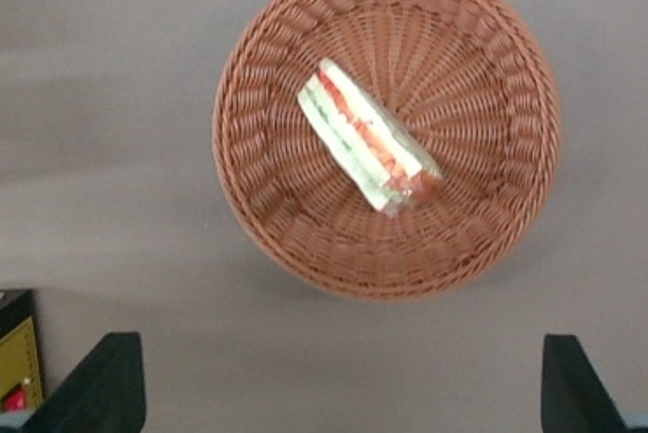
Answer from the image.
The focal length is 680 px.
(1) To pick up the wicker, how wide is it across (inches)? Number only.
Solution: 11.5
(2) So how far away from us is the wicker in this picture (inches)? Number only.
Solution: 23.4
